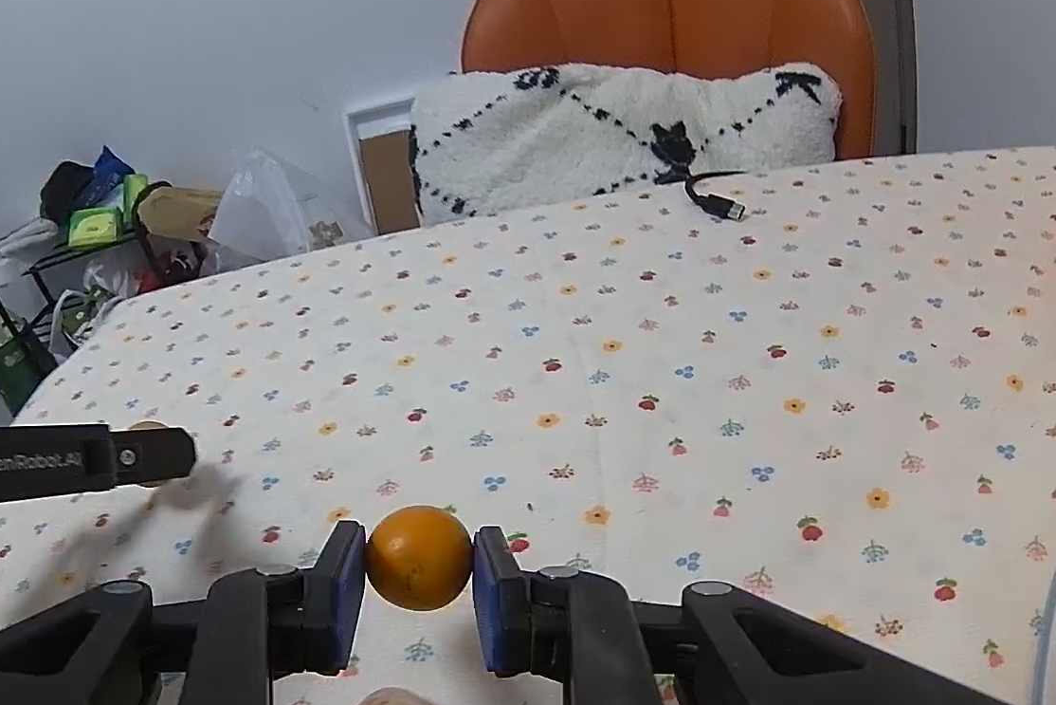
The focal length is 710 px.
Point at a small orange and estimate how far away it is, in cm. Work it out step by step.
Position in the image: (419, 557)
Opposite edges: (418, 506), (418, 610)
Apparent span = 610 - 506 = 104 px
Real span ≈ 2.0 cm
Depth = focal length × real span / apparent span = 710 × 2.0 / 104 = 13.7 cm
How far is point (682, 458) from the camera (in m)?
0.219
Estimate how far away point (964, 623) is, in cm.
13.8
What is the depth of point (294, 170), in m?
1.525
